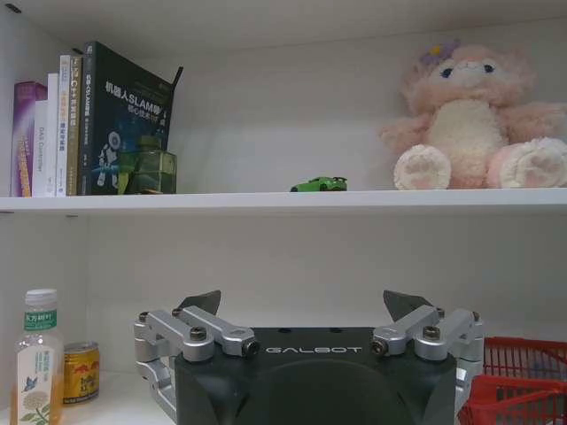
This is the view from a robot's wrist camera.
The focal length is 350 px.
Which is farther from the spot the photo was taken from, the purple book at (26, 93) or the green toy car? The purple book
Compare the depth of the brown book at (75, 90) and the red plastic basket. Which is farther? The brown book
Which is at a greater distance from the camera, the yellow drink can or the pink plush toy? The yellow drink can
